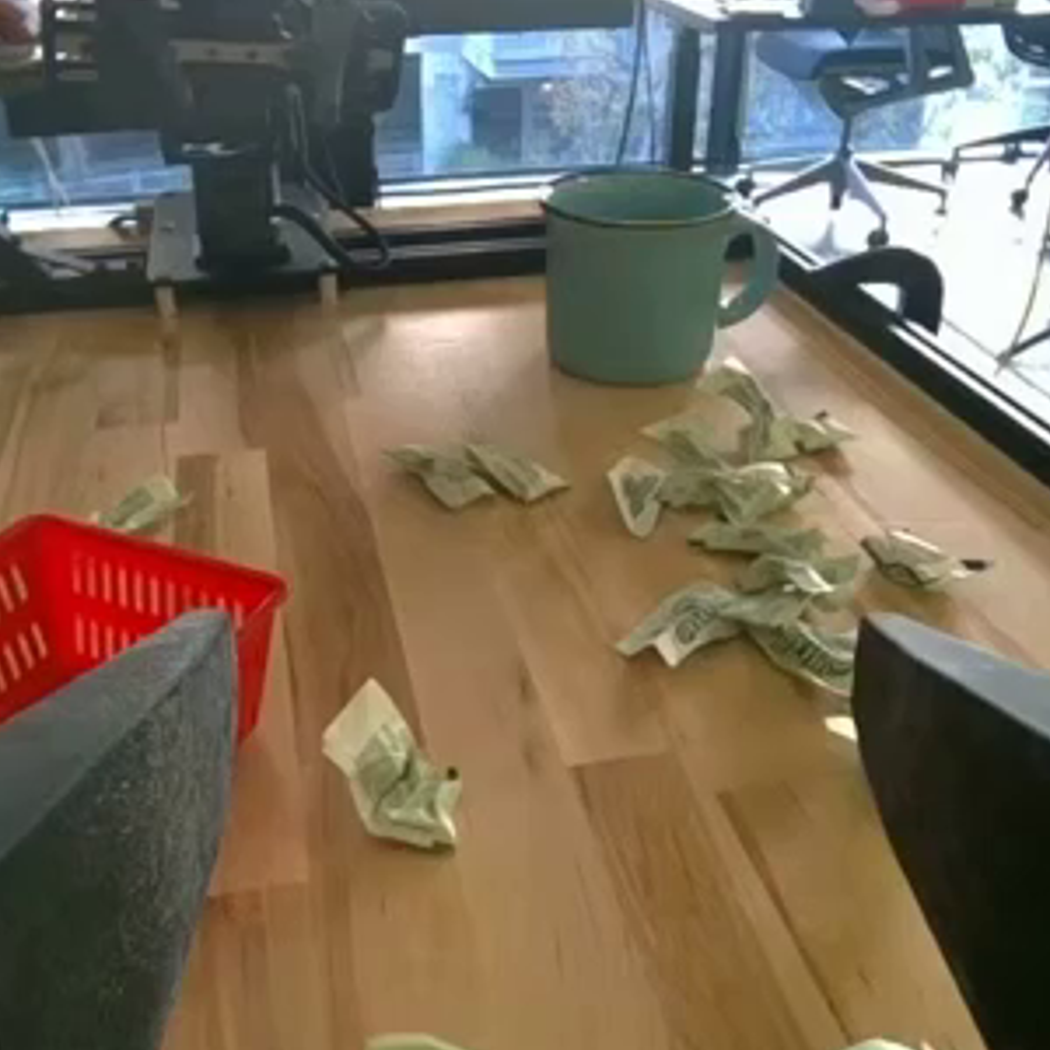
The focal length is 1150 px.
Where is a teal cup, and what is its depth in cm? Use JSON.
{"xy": [649, 225], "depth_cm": 60.1}
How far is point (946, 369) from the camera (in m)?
0.627
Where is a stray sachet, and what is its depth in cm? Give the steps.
Position in the image: (407, 792)
Edges: (338, 718), (453, 845)
Span in pixels = √((453 − 338)² + (845 − 718)²) = 171 px
Physical span ≈ 5.4 cm
Distance = focal length × physical span / span in pixels = 1150 × 5.4 / 171 = 36.3 cm
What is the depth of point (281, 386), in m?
0.649
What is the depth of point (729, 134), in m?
2.842
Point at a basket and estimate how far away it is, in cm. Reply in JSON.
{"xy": [64, 593], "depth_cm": 41.9}
